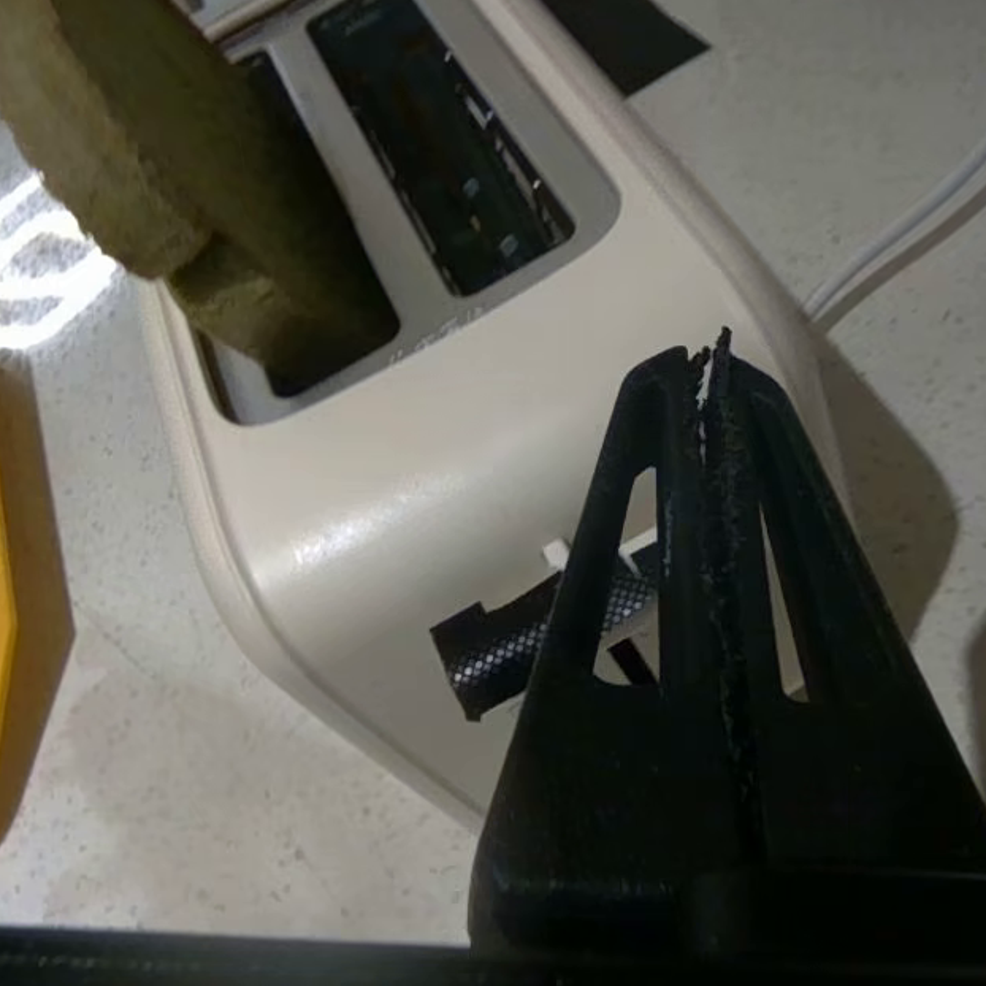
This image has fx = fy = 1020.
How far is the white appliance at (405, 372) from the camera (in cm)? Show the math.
True span ≈ 12.6 cm
Endpoints: (198, 552), (664, 148)
Span in pixels = sqrt((664 - 198)^2 + (552 - 148)^2) = 617 px
Distance = focal length * true span / span in pixels = 1020 * 12.6 / 617 = 20.8 cm
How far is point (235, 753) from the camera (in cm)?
35.5
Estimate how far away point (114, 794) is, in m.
0.358
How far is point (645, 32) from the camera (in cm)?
51.6
